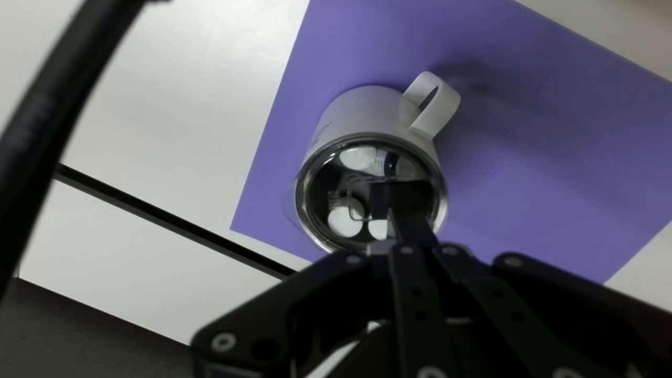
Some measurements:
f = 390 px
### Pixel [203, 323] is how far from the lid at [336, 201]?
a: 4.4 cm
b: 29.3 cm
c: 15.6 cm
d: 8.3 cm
b

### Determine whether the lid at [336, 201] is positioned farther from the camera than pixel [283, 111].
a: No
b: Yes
a

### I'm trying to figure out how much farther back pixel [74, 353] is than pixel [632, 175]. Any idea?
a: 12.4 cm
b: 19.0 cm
a

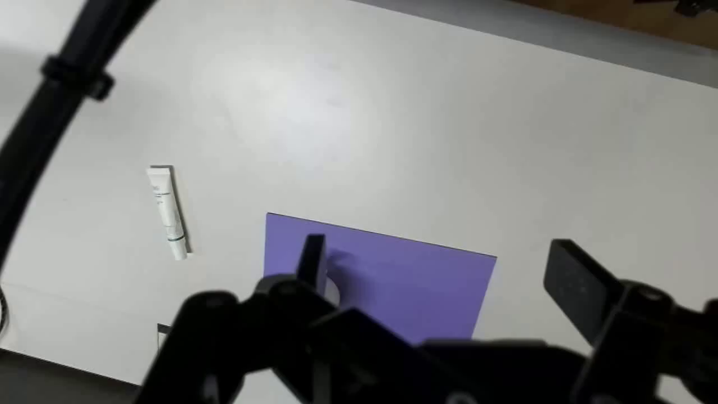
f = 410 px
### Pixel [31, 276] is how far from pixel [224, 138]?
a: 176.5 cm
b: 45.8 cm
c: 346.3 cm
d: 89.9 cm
b

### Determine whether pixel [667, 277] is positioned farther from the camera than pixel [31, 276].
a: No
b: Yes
a

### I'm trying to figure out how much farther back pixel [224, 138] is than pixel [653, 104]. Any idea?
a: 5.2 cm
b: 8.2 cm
b

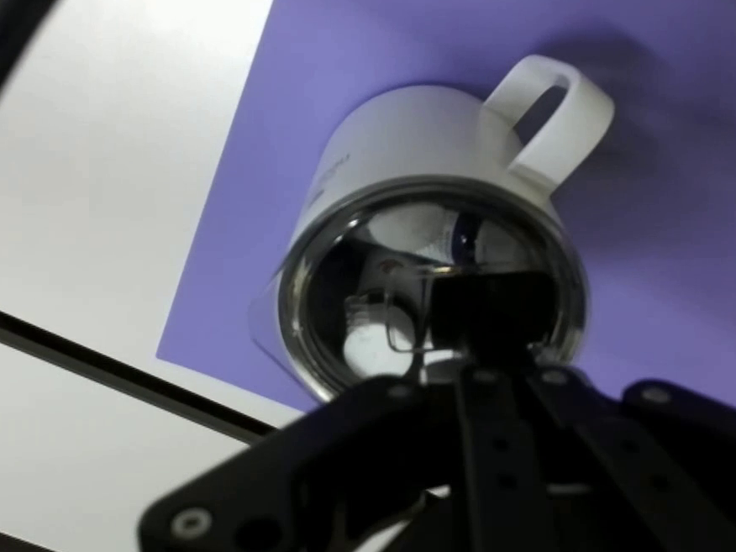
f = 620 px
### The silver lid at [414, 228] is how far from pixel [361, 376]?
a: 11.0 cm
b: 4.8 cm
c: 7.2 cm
b

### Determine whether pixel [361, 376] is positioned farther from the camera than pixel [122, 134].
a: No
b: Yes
a

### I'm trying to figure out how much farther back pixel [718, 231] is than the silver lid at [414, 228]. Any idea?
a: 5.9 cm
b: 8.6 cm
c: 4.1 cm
b

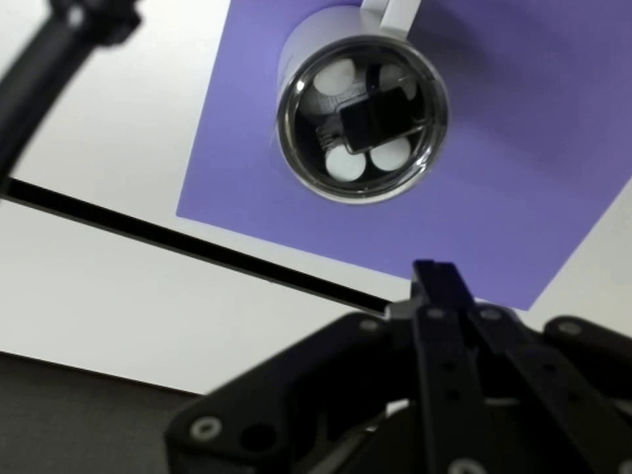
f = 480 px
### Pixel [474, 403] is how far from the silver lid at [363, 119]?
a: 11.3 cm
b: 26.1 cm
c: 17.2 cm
c

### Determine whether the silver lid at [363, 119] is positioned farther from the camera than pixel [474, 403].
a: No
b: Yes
b

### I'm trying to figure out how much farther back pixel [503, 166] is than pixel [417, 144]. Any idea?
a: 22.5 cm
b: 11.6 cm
b

